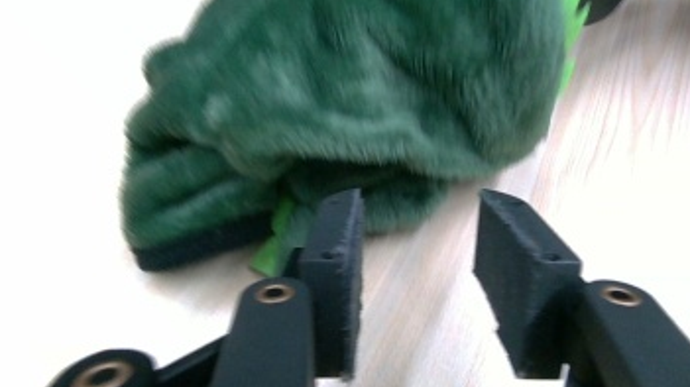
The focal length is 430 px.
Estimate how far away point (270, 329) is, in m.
0.062
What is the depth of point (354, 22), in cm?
13.8
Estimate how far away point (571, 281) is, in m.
0.076
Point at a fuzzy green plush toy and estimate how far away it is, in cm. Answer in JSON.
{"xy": [356, 75], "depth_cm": 14.1}
